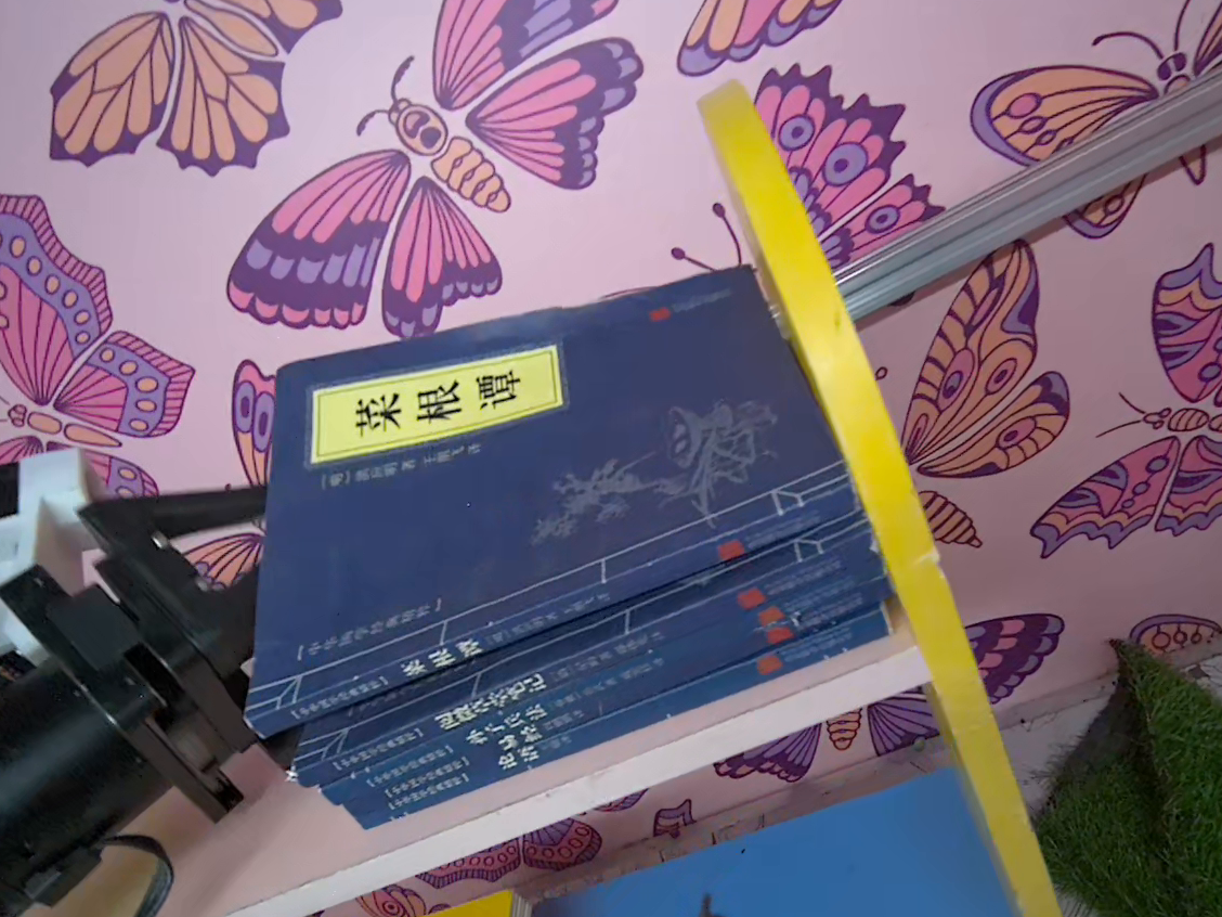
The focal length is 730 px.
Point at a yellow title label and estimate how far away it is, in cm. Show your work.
Location: (375, 415)
Edge pixels: (312, 428), (562, 380)
Apparent size = √((562 − 312)² + (428 − 380)²) = 255 px
Real size ≈ 8.7 cm
Distance from the camera = focal length × real size / apparent size = 730 × 8.7 / 255 = 24.9 cm
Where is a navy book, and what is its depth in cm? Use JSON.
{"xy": [512, 469], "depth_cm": 21.8}
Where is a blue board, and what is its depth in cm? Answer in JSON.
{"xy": [859, 894], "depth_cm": 44.2}
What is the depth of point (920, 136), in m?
0.476
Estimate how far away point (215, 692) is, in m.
0.227
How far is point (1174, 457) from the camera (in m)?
0.572
